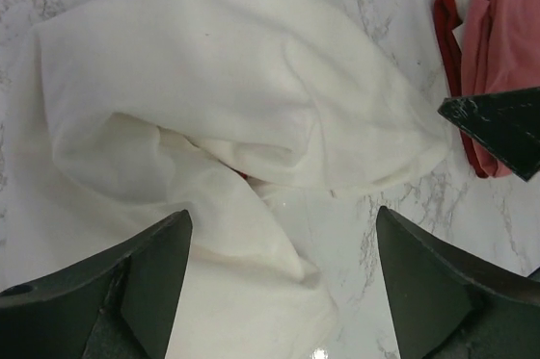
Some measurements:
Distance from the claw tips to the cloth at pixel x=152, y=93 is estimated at 8.3 centimetres.
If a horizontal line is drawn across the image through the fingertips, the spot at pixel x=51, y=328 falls below it.
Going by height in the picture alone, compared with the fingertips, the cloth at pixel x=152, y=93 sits higher.
